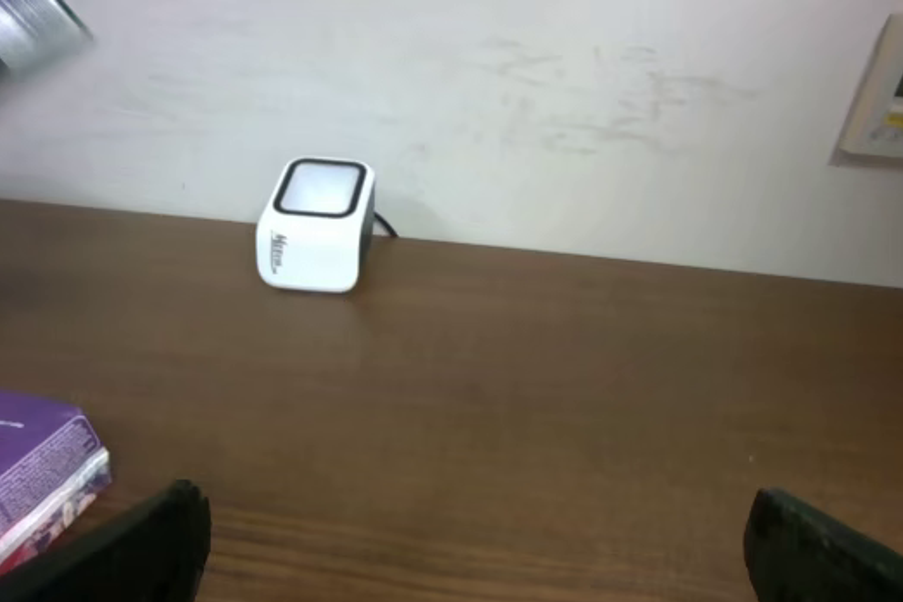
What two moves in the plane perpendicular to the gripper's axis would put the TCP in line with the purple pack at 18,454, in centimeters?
20 cm to the left and 9 cm down
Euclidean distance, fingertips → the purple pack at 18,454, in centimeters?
Around 25 cm
